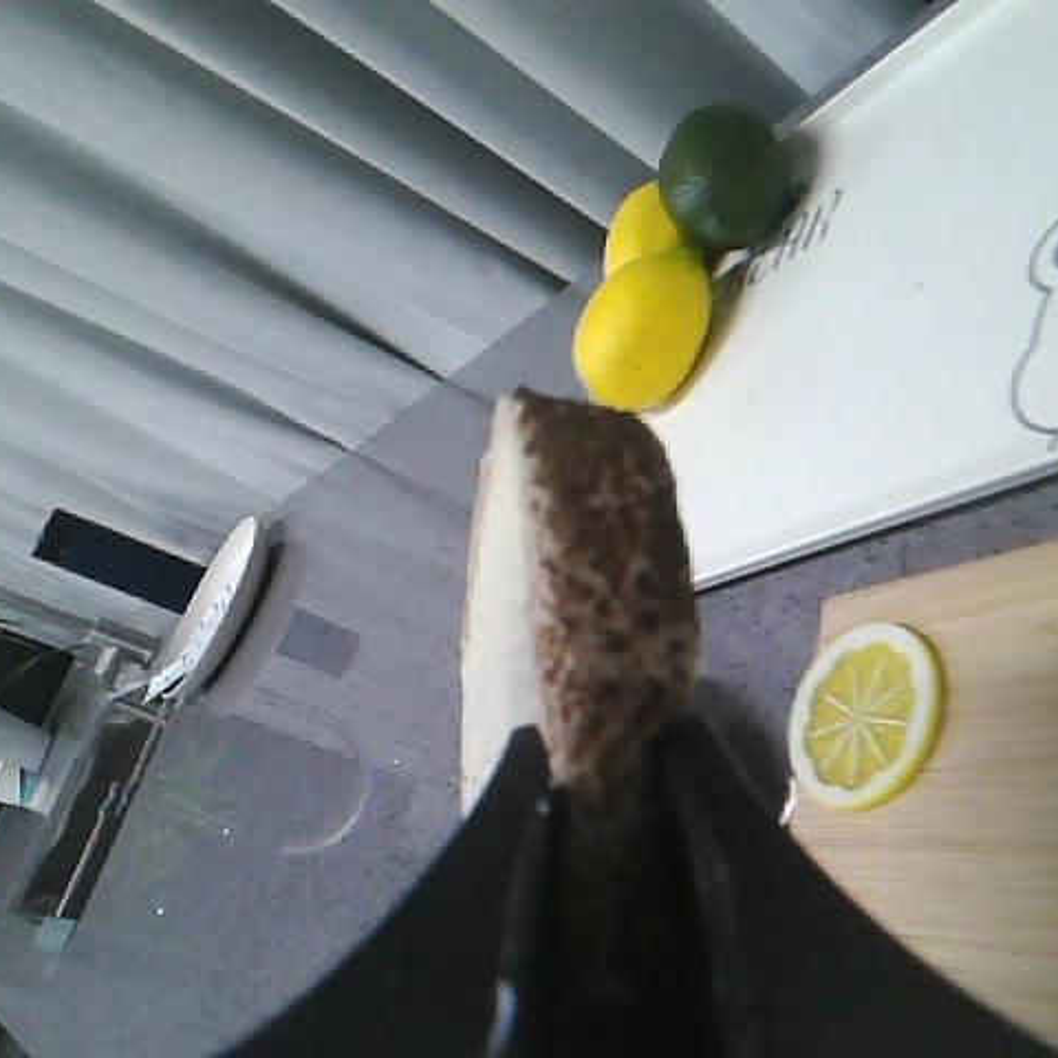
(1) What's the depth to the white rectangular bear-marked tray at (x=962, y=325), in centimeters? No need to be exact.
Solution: 40 cm.
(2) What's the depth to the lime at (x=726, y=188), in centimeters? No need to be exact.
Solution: 53 cm.
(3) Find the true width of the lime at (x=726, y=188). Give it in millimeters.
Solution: 63 mm.
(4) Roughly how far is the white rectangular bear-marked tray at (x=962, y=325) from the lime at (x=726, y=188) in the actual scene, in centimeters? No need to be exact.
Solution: 17 cm.
